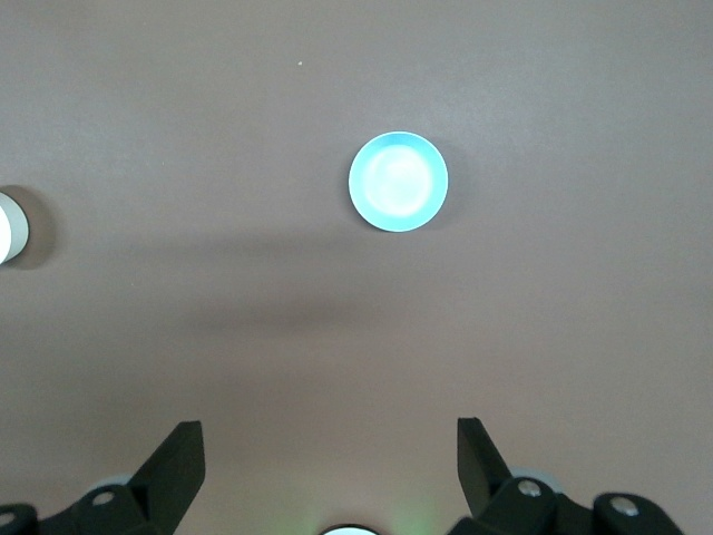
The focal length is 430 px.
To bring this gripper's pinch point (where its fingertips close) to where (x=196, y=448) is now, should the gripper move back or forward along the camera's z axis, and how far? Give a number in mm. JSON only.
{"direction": "back", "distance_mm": 19}

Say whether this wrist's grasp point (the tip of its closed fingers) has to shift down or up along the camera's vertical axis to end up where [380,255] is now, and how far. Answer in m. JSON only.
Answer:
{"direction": "up", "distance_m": 0.078}

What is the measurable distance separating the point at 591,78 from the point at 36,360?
2.853 ft

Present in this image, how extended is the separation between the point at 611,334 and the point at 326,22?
1.831ft

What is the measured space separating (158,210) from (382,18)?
0.384 metres

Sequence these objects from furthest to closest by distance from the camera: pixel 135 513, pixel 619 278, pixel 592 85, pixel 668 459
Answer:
pixel 668 459 > pixel 619 278 > pixel 592 85 > pixel 135 513

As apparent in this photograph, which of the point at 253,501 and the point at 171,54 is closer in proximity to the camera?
the point at 171,54

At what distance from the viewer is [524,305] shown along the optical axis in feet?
1.938

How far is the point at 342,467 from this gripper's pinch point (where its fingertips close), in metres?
0.553

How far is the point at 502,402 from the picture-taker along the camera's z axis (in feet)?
2.043

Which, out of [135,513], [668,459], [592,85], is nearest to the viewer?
[135,513]

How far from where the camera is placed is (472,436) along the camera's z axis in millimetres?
132

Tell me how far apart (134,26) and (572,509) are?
66.0 cm

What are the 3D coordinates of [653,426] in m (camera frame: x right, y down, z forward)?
(0.427, 0.228, 0.619)

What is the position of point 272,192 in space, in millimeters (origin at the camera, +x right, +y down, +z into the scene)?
(-116, -103, 575)

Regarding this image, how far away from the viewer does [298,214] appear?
580 millimetres

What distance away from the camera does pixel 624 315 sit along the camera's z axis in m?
0.586

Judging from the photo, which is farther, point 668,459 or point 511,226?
point 668,459

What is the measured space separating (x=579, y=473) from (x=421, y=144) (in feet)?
1.762

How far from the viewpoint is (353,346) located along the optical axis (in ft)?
2.021

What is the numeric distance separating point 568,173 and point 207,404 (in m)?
0.603

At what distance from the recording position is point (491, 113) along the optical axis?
54.1 centimetres

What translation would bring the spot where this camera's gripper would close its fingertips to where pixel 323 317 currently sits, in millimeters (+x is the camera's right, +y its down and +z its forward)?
(-39, 8, 445)

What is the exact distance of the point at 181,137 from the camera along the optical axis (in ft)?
1.855

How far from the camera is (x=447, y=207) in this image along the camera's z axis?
1.866ft

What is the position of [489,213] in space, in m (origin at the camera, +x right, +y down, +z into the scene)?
(0.172, -0.074, 0.567)
